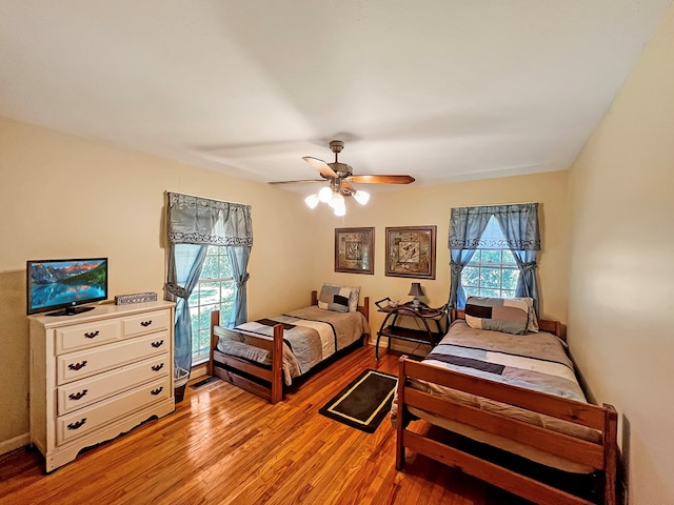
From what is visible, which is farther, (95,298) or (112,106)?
(95,298)

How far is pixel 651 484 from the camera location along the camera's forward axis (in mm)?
1130

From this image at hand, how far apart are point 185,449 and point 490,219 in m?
3.74

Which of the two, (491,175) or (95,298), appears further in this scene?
(491,175)

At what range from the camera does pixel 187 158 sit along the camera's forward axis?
2.82m

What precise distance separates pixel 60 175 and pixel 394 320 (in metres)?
3.85

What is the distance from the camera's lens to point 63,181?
2203 mm

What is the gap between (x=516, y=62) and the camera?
1323mm

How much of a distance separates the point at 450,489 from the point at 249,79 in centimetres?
268

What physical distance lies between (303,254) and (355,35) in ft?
11.9

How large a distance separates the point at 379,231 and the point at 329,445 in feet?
9.30

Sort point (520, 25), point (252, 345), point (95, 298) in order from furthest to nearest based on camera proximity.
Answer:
1. point (252, 345)
2. point (95, 298)
3. point (520, 25)

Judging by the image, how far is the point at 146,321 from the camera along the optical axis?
7.61ft

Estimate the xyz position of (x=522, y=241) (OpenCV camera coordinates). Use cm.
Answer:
(211, -13, 316)

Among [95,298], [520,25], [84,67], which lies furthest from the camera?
[95,298]

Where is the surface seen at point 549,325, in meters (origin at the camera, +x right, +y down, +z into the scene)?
(2.32, 0.80, 3.04)

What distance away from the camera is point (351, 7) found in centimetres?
105

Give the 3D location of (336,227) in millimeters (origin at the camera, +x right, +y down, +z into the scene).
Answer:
(-9, -409, 4605)

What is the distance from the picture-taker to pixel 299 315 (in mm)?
3877

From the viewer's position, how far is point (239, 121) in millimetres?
1987

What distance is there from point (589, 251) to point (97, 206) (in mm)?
3992

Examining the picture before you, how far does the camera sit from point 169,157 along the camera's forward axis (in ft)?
9.18

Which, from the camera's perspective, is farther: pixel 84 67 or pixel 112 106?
pixel 112 106
